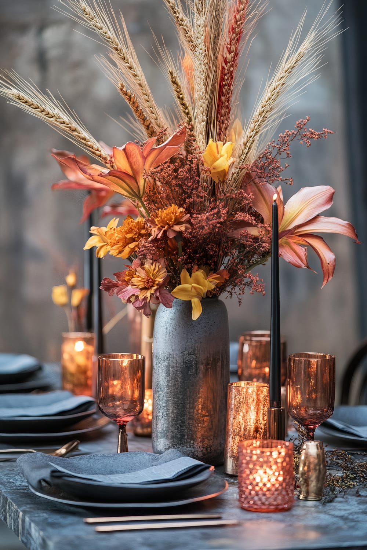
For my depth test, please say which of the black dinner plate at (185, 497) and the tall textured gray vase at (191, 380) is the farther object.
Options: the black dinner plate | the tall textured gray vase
the tall textured gray vase
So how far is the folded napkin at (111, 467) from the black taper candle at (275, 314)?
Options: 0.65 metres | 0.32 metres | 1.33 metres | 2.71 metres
0.32 metres
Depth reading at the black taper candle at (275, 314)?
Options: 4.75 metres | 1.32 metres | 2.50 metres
1.32 metres
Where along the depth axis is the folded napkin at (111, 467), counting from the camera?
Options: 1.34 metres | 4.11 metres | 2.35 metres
1.34 metres
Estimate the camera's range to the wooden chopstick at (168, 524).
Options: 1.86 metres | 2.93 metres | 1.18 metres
1.18 metres
